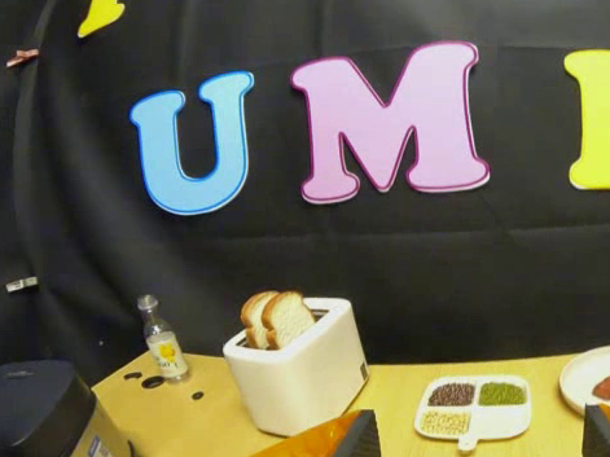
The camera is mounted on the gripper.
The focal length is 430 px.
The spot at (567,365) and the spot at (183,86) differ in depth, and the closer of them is the spot at (567,365).
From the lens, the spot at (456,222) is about 71.9 cm away.
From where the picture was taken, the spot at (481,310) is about 73.3 cm away.
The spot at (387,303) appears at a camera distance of 77.5 cm.
